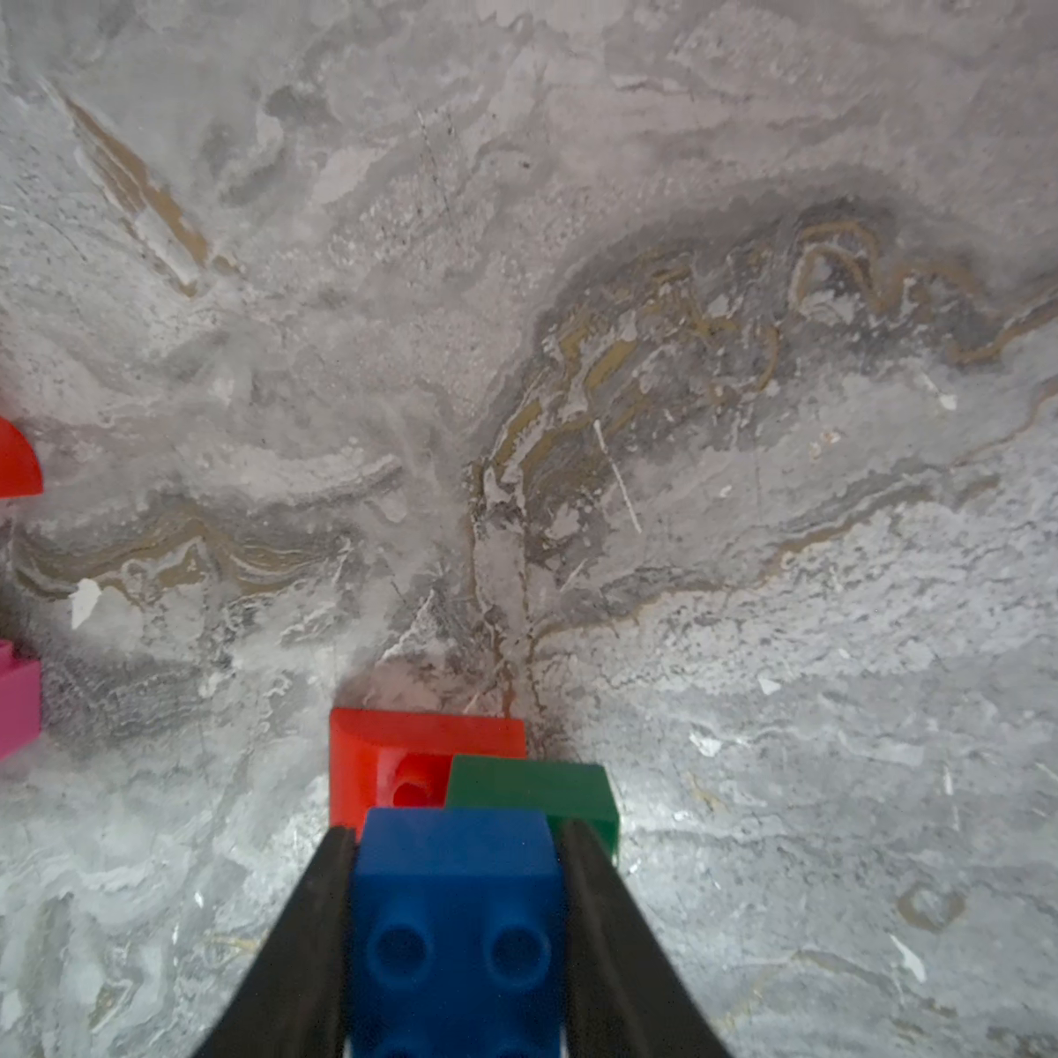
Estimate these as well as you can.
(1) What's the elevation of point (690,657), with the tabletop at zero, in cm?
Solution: 0 cm
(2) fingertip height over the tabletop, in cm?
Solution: 5 cm
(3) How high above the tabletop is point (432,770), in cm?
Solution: 2 cm
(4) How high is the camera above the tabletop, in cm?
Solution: 14 cm
